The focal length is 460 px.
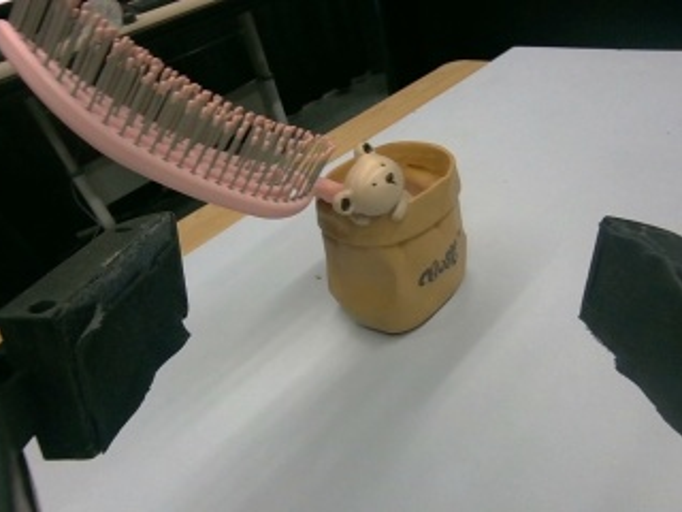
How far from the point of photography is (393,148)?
10.55 inches

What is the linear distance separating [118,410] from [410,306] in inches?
7.07

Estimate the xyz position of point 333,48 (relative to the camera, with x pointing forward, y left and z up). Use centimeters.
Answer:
(233.2, 3.6, 104.9)

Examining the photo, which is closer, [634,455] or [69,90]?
[69,90]

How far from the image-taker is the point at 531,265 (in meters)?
0.27

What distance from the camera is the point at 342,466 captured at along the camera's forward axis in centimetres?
20.4

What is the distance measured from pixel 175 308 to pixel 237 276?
0.25 metres

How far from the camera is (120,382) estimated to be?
7.6 centimetres

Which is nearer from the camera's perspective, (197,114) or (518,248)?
(197,114)

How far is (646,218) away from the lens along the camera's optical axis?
281 millimetres

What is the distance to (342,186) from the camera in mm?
208

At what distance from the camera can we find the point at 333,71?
2.39 meters

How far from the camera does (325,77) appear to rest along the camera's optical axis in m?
2.38

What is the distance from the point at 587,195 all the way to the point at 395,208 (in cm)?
17.9

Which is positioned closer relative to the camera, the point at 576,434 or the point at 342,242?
the point at 576,434

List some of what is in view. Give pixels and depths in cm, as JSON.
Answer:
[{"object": "holder", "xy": [391, 244], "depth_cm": 22.0}]

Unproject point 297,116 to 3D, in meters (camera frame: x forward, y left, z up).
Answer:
(2.360, 0.220, 0.711)

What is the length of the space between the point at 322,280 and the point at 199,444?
12.5 centimetres
